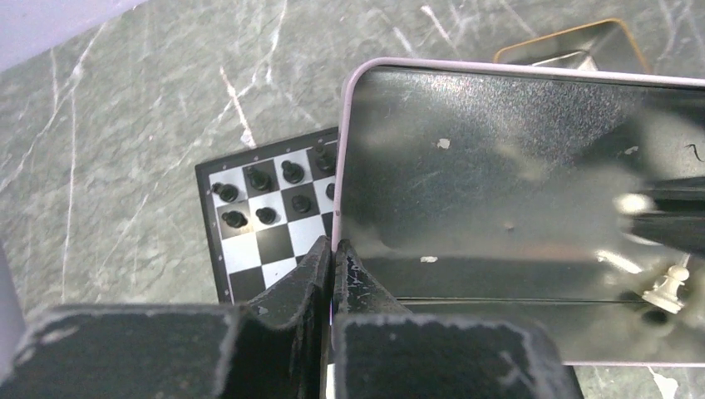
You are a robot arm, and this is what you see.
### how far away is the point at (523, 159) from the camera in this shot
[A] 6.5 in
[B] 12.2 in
[A]

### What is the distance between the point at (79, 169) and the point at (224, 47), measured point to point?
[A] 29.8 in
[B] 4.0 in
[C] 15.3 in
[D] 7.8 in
[D]

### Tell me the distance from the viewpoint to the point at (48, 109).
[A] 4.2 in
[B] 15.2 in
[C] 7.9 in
[B]

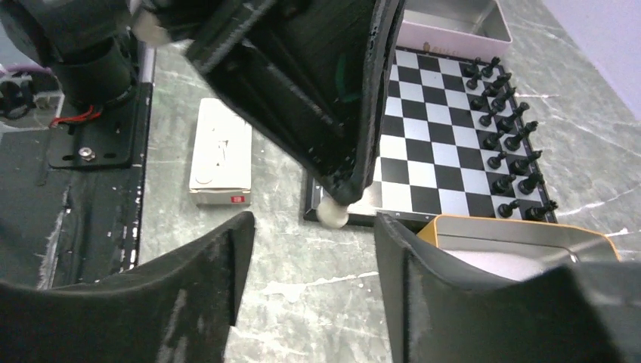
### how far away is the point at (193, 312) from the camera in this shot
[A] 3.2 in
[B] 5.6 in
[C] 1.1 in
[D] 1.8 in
[A]

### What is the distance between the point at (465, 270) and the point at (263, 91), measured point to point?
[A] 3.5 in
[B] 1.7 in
[A]

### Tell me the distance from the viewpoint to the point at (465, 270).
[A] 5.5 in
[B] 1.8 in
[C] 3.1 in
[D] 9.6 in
[C]

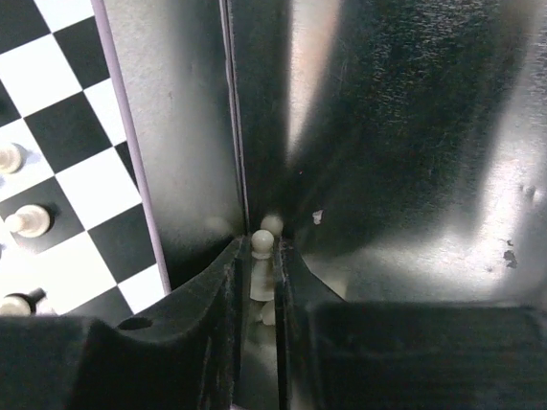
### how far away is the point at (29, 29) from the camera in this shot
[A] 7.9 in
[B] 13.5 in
[A]

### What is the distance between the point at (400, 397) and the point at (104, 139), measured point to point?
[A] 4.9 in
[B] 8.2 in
[B]

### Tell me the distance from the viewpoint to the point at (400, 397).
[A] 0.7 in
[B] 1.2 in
[B]

